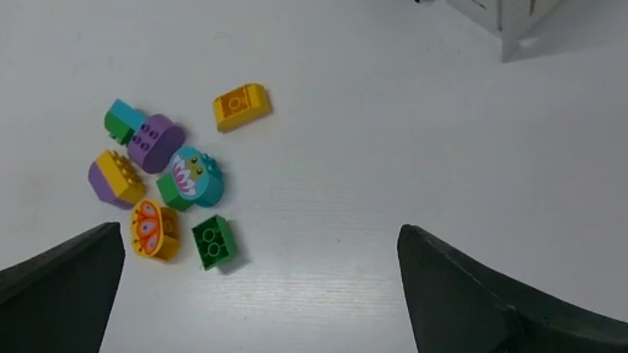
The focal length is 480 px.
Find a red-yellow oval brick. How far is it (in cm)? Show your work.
Pixel: (154, 230)
Endpoints: (154, 201), (154, 257)
Apparent span = 257 - 201 = 56 px
Real span ≈ 5.8 cm
Depth = focal length × real span / apparent span = 480 × 5.8 / 56 = 49.7 cm
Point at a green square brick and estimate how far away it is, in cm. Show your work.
Pixel: (213, 241)
Endpoints: (208, 219), (222, 263)
Apparent span = √((222 - 208)² + (263 - 219)²) = 46 px
Real span ≈ 4.7 cm
Depth = focal length × real span / apparent span = 480 × 4.7 / 46 = 49.0 cm
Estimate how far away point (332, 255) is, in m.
0.444
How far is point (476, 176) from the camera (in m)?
0.416
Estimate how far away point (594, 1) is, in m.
0.423
